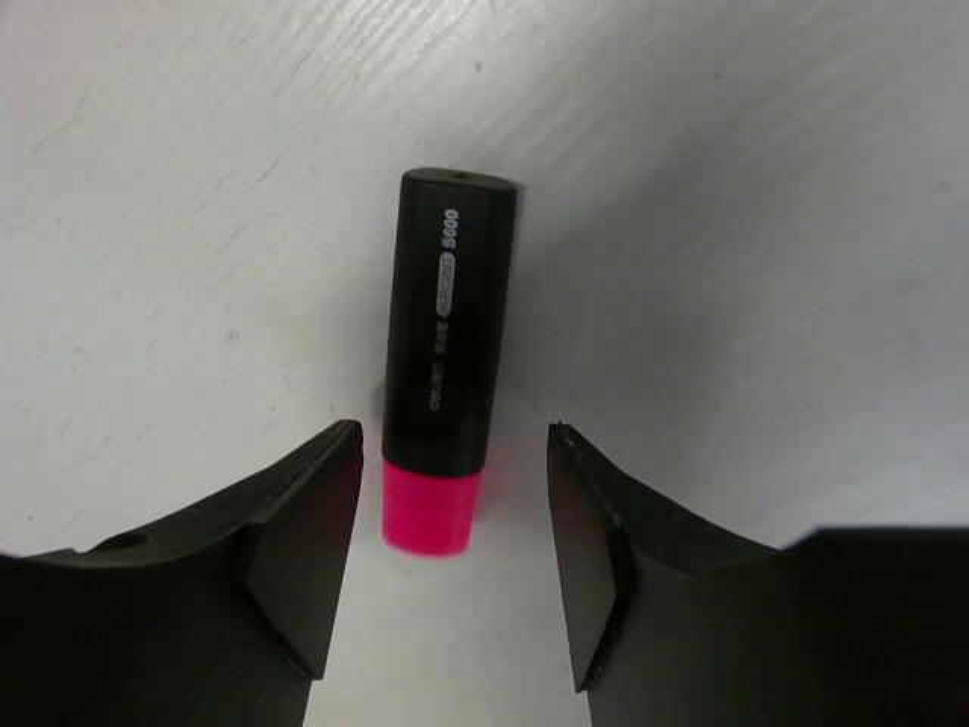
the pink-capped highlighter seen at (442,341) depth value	0.133 metres.
